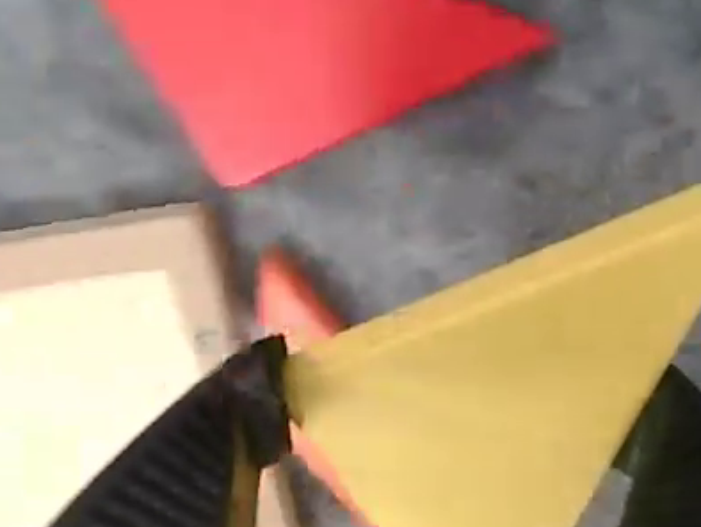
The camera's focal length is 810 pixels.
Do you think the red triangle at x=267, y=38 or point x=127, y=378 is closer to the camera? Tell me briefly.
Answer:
The red triangle at x=267, y=38, by the look of it.
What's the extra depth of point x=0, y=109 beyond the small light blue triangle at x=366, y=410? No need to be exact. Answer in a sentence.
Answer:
I'd need a view that shows the small light blue triangle, and this one doesn't.
